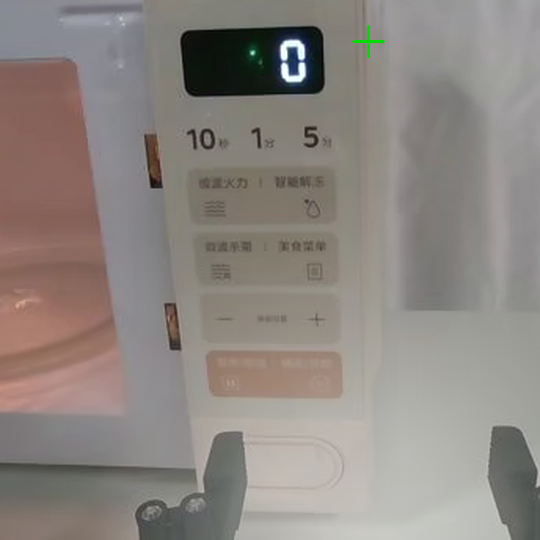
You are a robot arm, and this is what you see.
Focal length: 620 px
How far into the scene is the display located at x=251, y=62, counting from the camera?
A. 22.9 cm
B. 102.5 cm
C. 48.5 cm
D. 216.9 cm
A.
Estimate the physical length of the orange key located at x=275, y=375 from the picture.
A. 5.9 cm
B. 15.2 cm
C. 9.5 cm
A.
